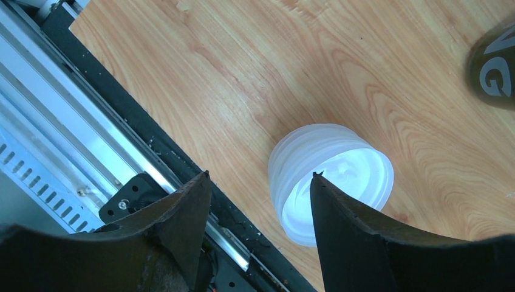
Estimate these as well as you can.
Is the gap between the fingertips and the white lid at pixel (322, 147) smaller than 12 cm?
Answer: yep
